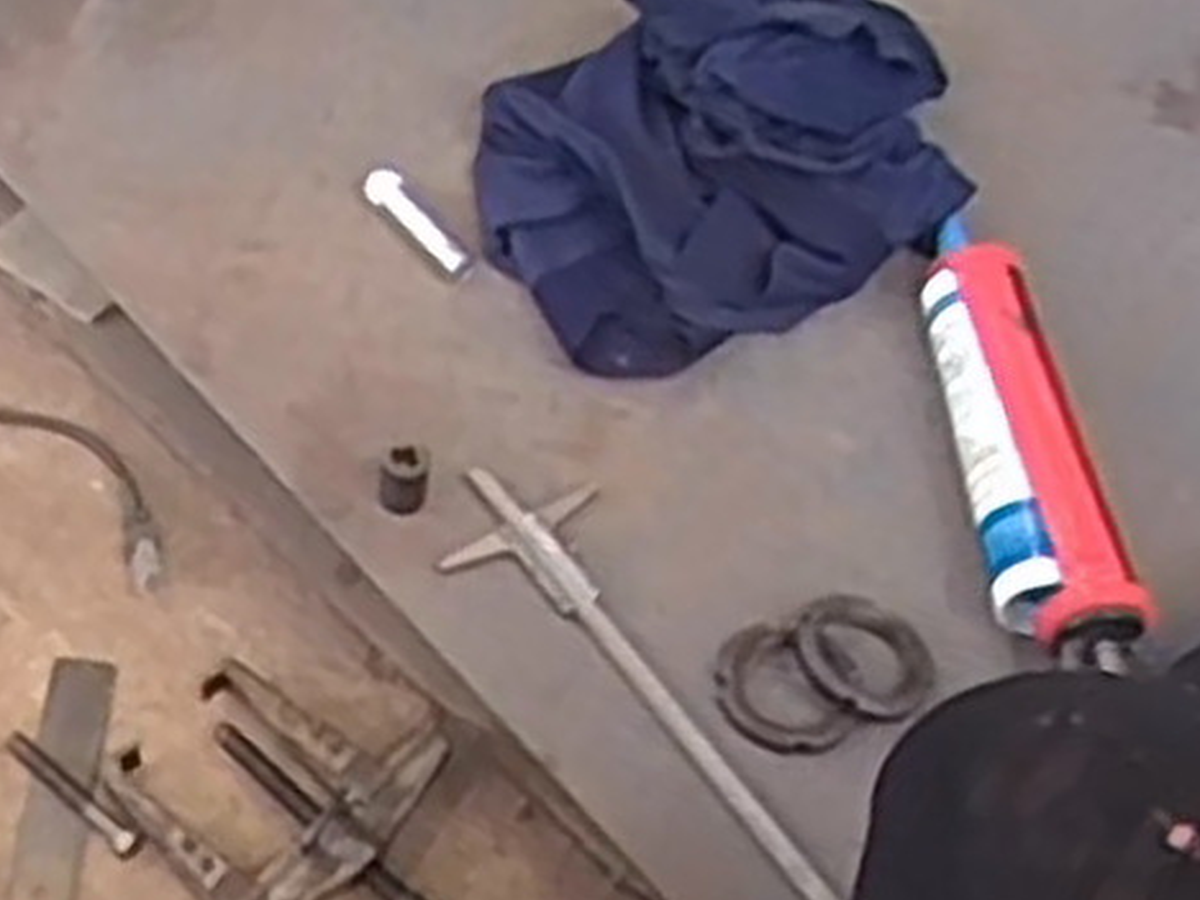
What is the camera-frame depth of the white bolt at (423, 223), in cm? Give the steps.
Edge pixels: (368, 172), (467, 272)
Actual size across the line of sight ≈ 8.3 cm
Apparent size = √((467 − 368)² + (272 − 172)²) = 141 px
Focal length ≈ 1880 px
Distance = focal length × actual size ÷ apparent size = 1880 × 8.3 ÷ 141 = 110.7 cm
